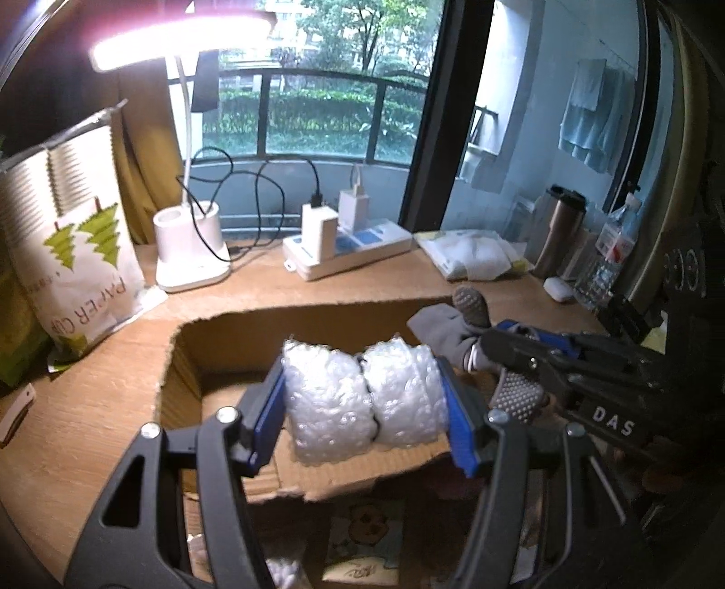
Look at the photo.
measured depth of the spot at pixel <219, 393> = 19.8cm.
open cardboard box pixel = <181, 358>
